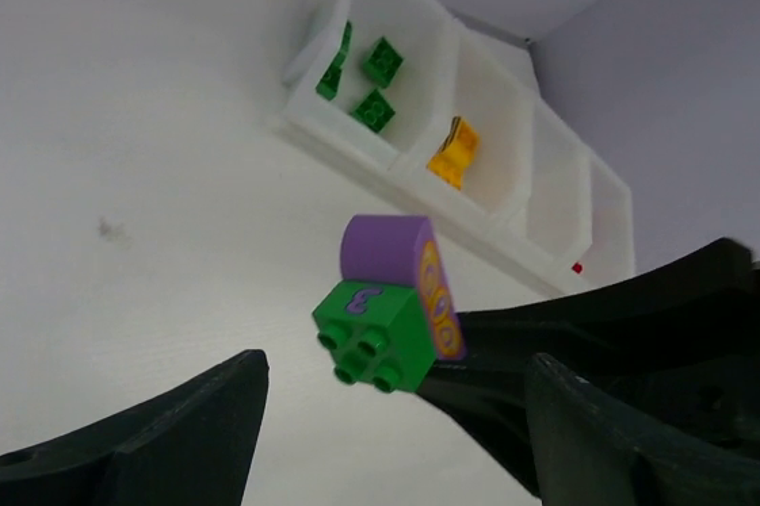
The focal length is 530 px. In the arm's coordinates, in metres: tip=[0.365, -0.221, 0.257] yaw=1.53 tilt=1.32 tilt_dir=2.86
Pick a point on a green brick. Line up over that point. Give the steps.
Green brick: pixel (373, 329)
Spot straight below the gripper: (125, 428)
Offset right in the image ≈ 0.003 m
Offset up in the image ≈ 0.014 m
Image right, in the arm's axes = (cos(yaw), sin(yaw)) = (cos(1.53), sin(1.53)) = (0.041, 0.999)
Image up, in the arm's axes = (-sin(yaw), cos(yaw)) = (-0.999, 0.041)
Move = offset right × image right + offset up × image up = 0.003 × (0.041, 0.999) + 0.014 × (-0.999, 0.041) = (-0.014, 0.004) m
New position = tip + move = (0.365, -0.221) + (-0.014, 0.004) = (0.351, -0.217) m
Length of the move = √((-0.014)² + 0.004²) = 0.015 m
Already lined up (within 0.02 m)? 0.015 < 0.02, so yes
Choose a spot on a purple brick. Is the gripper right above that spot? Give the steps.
Purple brick: pixel (385, 248)
Spot straight below the gripper: (125, 428)
Offset right in the image ≈ 0.005 m
Offset up in the image ≈ 0.041 m
Image right, in the arm's axes = (cos(yaw), sin(yaw)) = (cos(1.53), sin(1.53)) = (0.041, 0.999)
Image up, in the arm's axes = (-sin(yaw), cos(yaw)) = (-0.999, 0.041)
Move = offset right × image right + offset up × image up = 0.005 × (0.041, 0.999) + 0.041 × (-0.999, 0.041) = (-0.041, 0.007) m
New position = tip + move = (0.365, -0.221) + (-0.041, 0.007) = (0.324, -0.214) m
Length of the move = √((-0.041)² + 0.007²) = 0.042 m
Lined up (within 0.02 m)? 0.042 ≥ 0.02, so no
